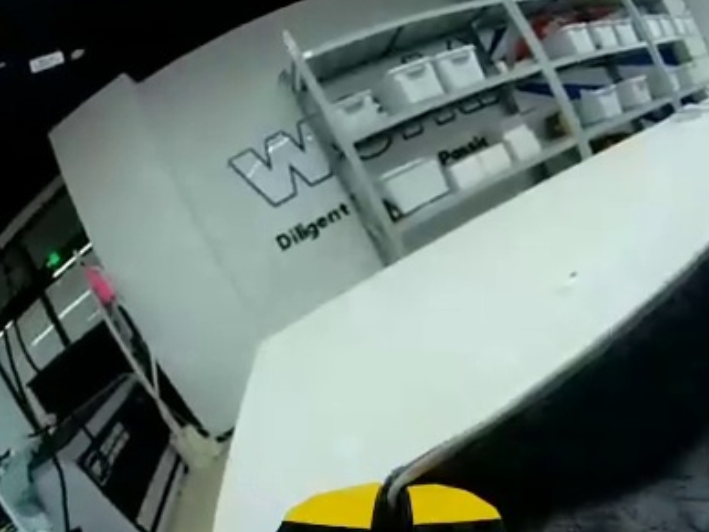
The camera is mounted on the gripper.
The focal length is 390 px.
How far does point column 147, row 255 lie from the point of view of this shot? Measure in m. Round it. about 2.3 m
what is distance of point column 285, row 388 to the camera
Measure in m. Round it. about 0.5 m
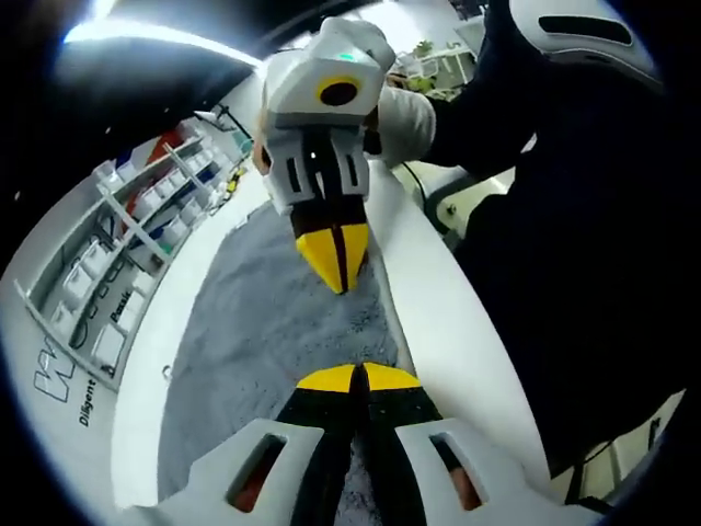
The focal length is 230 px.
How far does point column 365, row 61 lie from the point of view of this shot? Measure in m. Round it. about 0.1 m
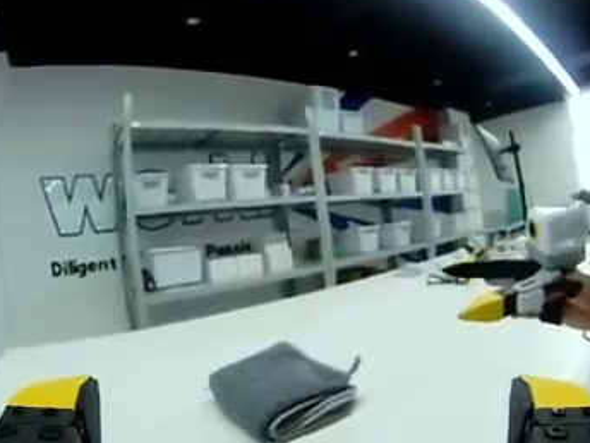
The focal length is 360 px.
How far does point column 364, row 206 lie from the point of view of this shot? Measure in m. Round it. about 4.2 m
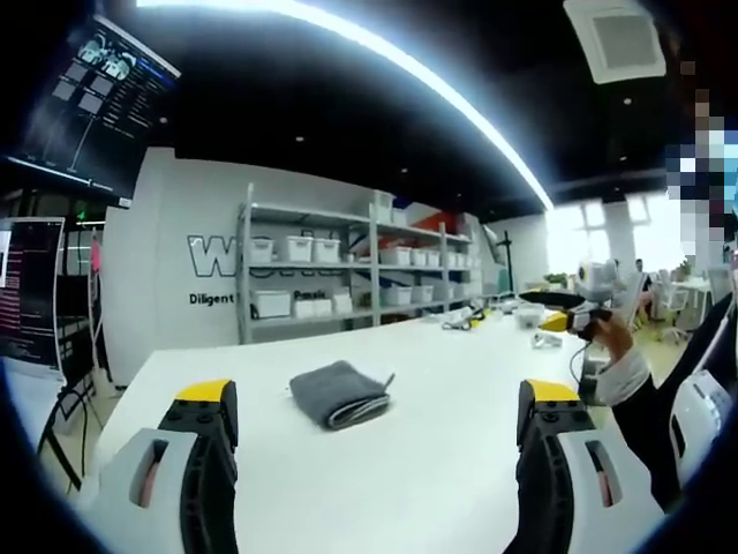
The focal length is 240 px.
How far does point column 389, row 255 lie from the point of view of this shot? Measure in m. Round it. about 3.4 m
